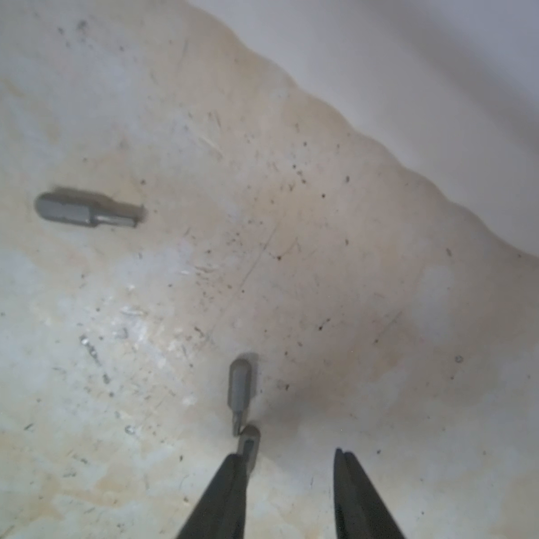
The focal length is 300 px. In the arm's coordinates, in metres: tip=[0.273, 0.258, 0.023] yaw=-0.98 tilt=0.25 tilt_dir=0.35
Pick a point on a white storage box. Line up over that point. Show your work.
White storage box: at (471, 93)
Spot straight below the gripper: (291, 430)
Offset right in the picture ≈ 0.048 m
Offset up in the picture ≈ 0.099 m
Picture right, in the arm's axes = (cos(yaw), sin(yaw)) = (cos(-0.98), sin(-0.98)) = (0.557, -0.830)
Picture up, in the arm's axes = (-sin(yaw), cos(yaw)) = (0.830, 0.557)
Move = offset right × picture right + offset up × picture up = 0.048 × (0.557, -0.830) + 0.099 × (0.830, 0.557) = (0.109, 0.015) m
Goal = tip + move = (0.273, 0.258) + (0.109, 0.015) = (0.382, 0.273) m
Length of the move = √(0.109² + 0.015²) = 0.110 m
Lined up to begin with (within 0.02 m)? 0.110 ≥ 0.02, so no
